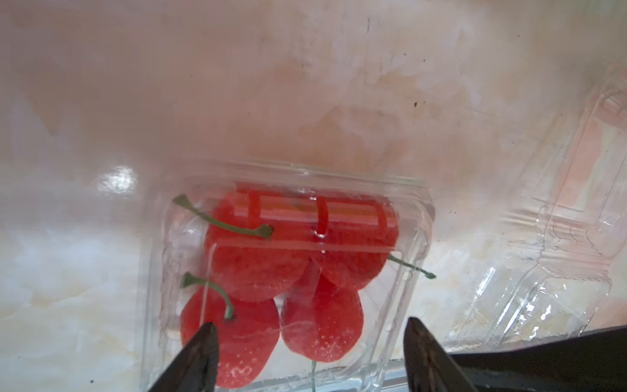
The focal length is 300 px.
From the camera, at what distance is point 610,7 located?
155mm

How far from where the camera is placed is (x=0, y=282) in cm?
11.1

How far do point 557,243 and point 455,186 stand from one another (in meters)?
0.131

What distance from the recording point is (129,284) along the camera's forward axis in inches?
5.09

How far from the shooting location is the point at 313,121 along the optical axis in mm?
125

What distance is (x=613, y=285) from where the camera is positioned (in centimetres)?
31.2

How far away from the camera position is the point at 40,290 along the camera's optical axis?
11.8 cm

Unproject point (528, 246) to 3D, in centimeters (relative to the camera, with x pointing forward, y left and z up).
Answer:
(22.6, -15.5, -3.3)

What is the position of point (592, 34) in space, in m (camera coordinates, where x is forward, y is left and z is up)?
(0.159, -0.151, 0.082)

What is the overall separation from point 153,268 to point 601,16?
0.826 feet

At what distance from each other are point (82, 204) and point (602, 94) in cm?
27.7

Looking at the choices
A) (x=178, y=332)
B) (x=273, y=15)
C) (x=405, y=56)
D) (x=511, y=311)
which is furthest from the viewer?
(x=511, y=311)

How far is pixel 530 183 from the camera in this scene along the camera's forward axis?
0.195 m

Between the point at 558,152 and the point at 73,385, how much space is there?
0.943ft

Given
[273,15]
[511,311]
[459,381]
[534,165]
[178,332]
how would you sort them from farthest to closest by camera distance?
[511,311]
[534,165]
[178,332]
[273,15]
[459,381]

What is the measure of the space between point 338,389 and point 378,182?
0.146 m

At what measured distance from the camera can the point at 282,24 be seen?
0.104 metres

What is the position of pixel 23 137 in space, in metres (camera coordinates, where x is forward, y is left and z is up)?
(0.093, 0.093, 0.018)

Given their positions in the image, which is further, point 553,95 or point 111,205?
point 553,95

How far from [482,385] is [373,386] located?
0.405 ft

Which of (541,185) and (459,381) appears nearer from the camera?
(459,381)

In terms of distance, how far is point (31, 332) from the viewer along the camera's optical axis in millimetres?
124
